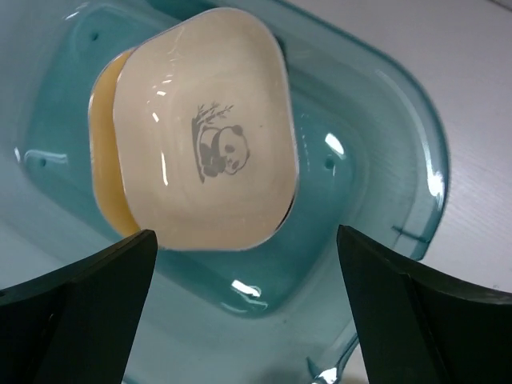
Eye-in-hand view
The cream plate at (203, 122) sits 10.9 cm from the gripper's fingertips.
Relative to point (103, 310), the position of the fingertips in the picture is higher.
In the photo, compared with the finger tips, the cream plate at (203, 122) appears higher.
